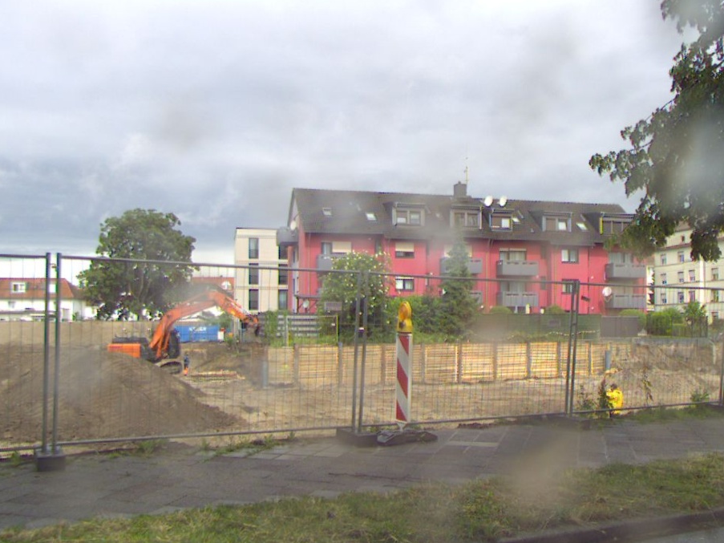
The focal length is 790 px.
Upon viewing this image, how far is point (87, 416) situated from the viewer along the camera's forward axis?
91.2 ft

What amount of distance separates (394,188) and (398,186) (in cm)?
62

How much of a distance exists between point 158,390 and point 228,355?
86.8 ft

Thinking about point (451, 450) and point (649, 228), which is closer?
point (451, 450)

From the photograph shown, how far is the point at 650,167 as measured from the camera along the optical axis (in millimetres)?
9626

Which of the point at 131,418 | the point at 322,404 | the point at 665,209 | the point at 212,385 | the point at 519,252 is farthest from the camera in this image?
the point at 519,252

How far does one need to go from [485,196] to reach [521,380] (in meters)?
33.1

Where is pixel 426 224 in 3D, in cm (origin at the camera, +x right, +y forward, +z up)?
(576, 7053, 398)

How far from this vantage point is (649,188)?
9867mm

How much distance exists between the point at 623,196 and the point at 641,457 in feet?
11.3

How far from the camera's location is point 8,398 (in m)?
27.8

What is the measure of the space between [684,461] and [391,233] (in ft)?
201

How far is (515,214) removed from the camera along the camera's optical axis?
76100 mm

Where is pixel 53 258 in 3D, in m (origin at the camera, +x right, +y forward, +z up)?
(-2.99, 7.73, 0.12)

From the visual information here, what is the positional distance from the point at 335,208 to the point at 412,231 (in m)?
7.22

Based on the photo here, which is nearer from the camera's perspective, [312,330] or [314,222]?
[312,330]

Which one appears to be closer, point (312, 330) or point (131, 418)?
point (131, 418)

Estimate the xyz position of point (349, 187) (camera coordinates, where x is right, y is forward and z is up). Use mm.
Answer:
(-1064, 74726, 7576)

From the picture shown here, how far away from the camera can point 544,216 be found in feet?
245

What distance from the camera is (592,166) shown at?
402 inches

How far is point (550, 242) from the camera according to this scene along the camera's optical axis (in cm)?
7342

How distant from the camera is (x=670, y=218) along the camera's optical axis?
10000 mm

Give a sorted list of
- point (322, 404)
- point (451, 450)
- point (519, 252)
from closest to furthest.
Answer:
point (451, 450)
point (322, 404)
point (519, 252)
